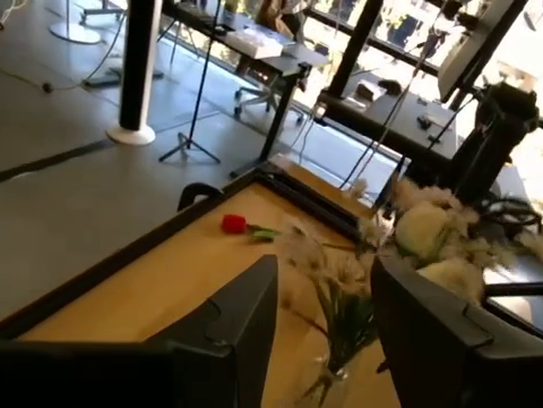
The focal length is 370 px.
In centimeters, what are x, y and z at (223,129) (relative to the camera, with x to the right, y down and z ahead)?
(-38.5, -59.8, 298.8)

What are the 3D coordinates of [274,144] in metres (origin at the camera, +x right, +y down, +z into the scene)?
(0.025, -0.459, 2.846)

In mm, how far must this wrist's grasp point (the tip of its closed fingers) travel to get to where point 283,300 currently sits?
534

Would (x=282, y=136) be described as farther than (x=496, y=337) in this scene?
Yes

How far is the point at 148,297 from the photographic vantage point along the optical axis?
545mm

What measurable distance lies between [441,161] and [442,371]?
3.558ft

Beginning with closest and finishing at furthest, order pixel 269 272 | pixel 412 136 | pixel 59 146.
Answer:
pixel 269 272 < pixel 412 136 < pixel 59 146

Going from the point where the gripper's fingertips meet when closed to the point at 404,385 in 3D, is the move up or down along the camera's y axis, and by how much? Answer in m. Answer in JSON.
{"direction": "down", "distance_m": 0.022}

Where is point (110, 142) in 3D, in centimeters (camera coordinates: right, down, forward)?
(-101.4, -38.8, 234.9)

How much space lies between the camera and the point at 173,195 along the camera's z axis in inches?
84.25

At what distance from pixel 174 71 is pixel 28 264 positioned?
8.297ft

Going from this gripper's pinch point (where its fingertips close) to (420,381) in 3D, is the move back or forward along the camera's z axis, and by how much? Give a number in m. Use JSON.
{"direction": "back", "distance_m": 0.034}

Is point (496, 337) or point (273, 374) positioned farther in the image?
point (273, 374)

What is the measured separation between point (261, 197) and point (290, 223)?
0.315ft

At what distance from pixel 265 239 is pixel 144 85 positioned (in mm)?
1898

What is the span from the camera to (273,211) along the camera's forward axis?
2.690ft

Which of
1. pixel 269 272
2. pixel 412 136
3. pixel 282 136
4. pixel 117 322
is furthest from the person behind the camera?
pixel 282 136

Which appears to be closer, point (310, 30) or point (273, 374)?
point (273, 374)

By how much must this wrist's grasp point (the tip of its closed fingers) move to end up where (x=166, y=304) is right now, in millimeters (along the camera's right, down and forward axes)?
(-169, 128, 438)

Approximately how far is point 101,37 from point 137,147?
72.24 inches

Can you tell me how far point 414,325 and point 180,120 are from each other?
2.970 meters

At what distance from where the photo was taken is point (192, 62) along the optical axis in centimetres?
368.9

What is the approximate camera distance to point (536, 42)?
2.905 metres

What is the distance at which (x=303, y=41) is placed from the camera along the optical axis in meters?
3.098

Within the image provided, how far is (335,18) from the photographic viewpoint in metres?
3.166

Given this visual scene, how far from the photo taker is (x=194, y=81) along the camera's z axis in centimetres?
351.9

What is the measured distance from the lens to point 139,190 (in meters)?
2.070
